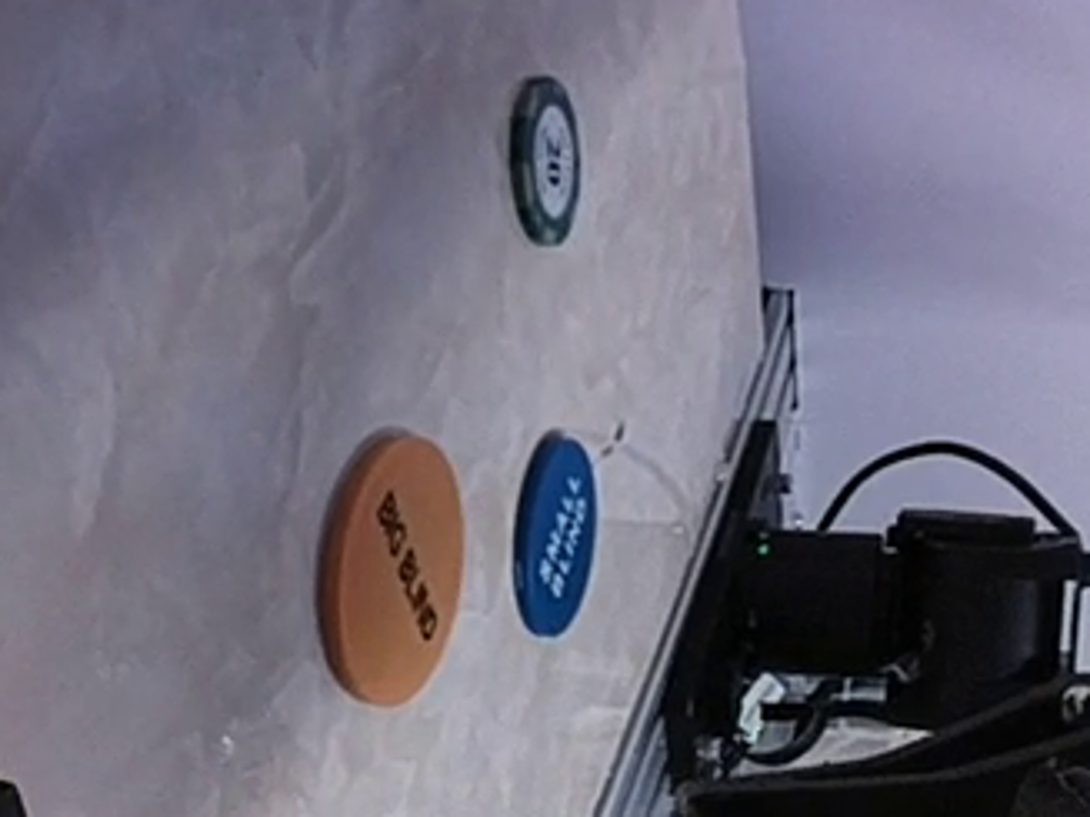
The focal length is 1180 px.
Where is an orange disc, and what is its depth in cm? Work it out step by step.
Pixel: (391, 551)
Opposite edges: (384, 705), (400, 435)
Apparent size = √((400 - 384)² + (705 - 435)²) = 270 px
Real size ≈ 4.8 cm
Depth = focal length · real size / apparent size = 1180 · 4.8 / 270 = 21.0 cm
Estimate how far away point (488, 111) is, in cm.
24.5
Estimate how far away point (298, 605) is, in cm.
17.6
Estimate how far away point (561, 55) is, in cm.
28.9
